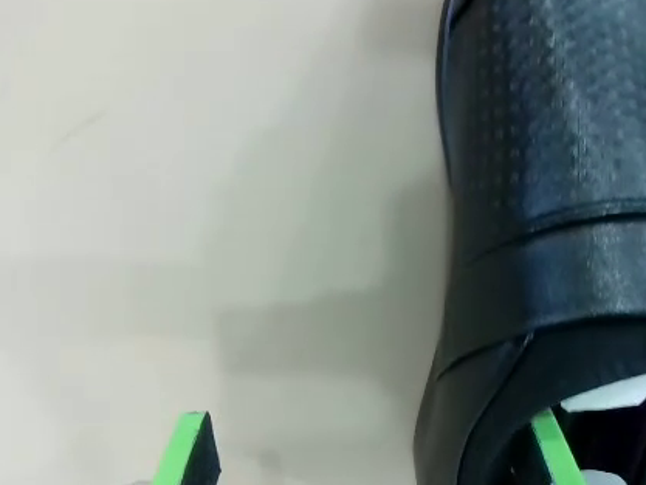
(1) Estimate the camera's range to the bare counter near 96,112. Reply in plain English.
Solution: The depth is 18 cm.
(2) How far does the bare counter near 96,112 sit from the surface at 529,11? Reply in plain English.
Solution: Estimated: 14 cm.
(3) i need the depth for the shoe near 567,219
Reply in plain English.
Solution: Looks like 12 cm.
